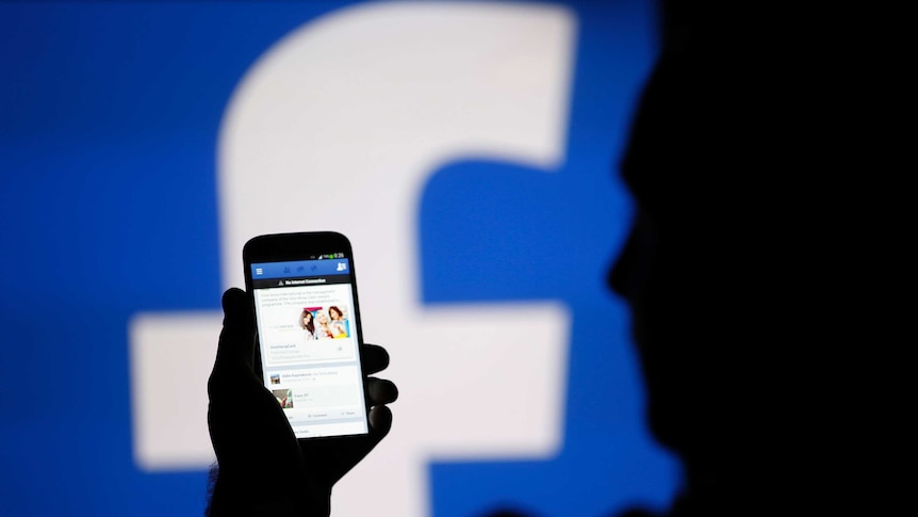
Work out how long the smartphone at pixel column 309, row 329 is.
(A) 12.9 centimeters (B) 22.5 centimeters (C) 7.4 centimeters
A
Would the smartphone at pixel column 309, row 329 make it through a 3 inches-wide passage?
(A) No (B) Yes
B
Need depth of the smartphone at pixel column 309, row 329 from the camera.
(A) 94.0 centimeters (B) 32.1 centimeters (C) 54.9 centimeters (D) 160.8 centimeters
C
